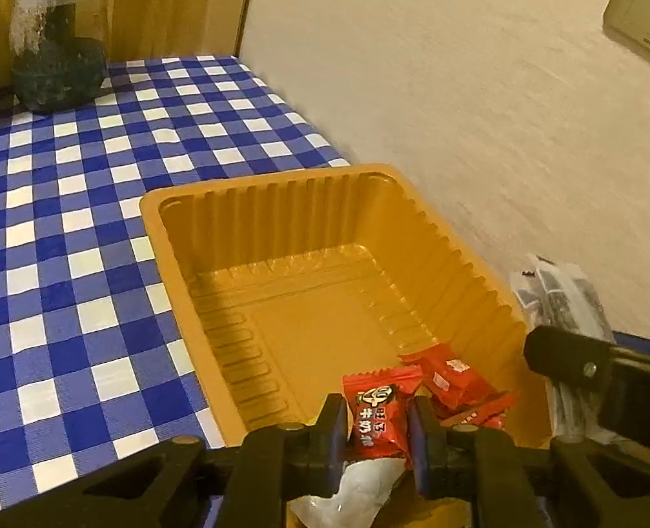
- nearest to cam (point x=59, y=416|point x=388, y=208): point x=59, y=416
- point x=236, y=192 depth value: 35 centimeters
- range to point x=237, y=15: 66 centimeters
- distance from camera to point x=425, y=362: 31 centimeters
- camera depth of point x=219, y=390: 22 centimeters
